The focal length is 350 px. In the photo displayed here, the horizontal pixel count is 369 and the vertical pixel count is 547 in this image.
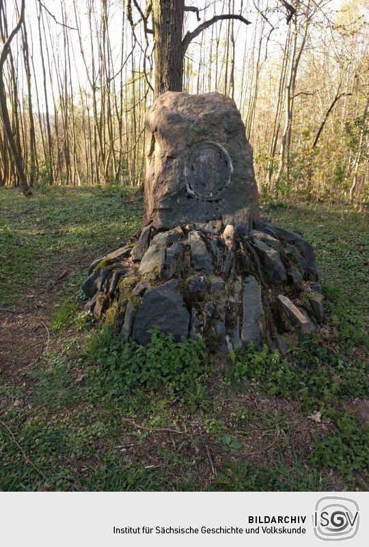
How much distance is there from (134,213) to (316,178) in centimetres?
573

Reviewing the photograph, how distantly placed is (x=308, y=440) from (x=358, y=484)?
0.39 m

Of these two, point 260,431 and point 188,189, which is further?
point 188,189

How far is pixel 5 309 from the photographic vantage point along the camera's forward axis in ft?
13.5

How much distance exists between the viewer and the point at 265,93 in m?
20.8

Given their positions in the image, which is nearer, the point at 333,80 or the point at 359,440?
the point at 359,440

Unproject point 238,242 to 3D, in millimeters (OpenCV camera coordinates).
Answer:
(578, -331, 3818)

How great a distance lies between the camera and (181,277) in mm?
3498

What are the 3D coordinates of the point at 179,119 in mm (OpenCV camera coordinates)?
(-57, -1699, 3918)

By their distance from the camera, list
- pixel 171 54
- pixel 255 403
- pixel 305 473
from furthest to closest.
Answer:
pixel 171 54 > pixel 255 403 > pixel 305 473

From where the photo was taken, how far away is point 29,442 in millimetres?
2498

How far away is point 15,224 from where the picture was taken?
7129 millimetres

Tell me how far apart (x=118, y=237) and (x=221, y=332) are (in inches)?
141

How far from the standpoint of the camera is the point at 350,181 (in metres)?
8.48

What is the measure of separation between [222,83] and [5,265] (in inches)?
507

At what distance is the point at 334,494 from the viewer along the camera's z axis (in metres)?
2.17

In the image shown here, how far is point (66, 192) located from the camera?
34.6ft

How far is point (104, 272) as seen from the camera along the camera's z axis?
3.97 meters

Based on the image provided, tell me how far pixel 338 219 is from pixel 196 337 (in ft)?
19.9

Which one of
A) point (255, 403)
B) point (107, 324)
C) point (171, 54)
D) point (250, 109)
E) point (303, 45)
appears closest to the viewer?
point (255, 403)

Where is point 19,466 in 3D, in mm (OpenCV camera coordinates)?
(-1083, 1269, 2326)

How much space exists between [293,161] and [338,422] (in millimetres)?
8225

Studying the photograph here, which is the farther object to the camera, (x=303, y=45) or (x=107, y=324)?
(x=303, y=45)
